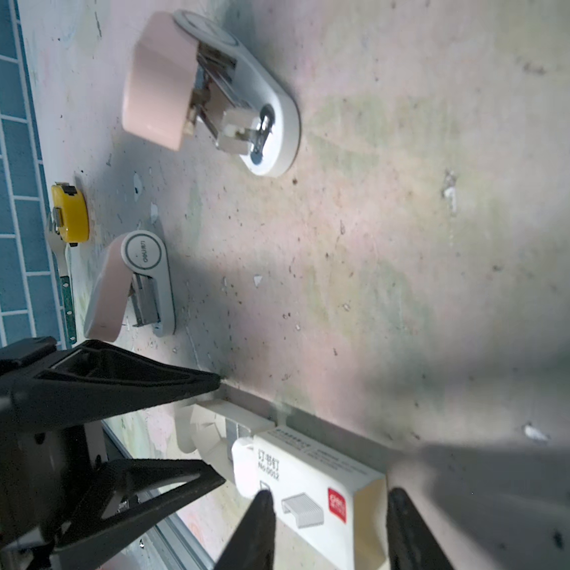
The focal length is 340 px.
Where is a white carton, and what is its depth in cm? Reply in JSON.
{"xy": [328, 492], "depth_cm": 10.5}
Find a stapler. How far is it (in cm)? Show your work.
Position in the image: (179, 69)
Endpoints: (131, 65), (299, 115)
Apparent span = √((299 − 131)² + (115 − 65)²) = 175 px
Physical span ≈ 5.1 cm
Distance from the camera = focal length × physical span ÷ apparent span = 340 × 5.1 ÷ 175 = 9.9 cm
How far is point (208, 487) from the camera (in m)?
0.17
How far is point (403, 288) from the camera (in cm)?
9.7
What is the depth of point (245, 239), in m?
0.15
